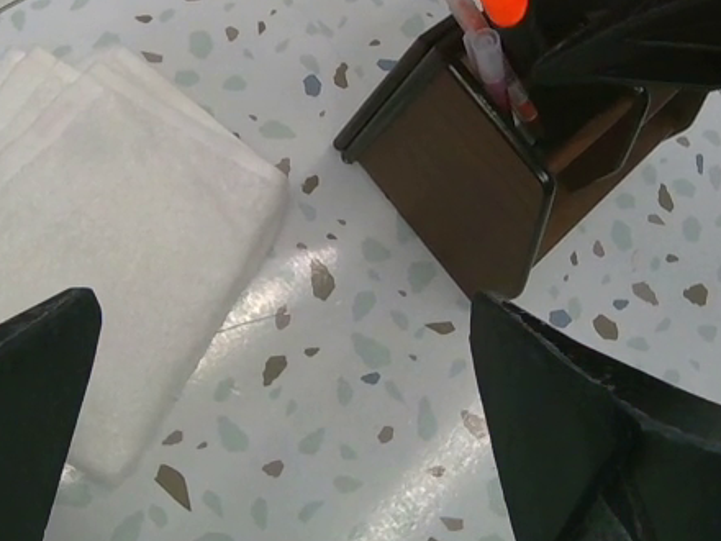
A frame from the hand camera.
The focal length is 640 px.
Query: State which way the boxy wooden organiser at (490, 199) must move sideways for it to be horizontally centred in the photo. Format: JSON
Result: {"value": "left"}
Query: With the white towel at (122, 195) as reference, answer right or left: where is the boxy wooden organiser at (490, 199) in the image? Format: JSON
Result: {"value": "right"}
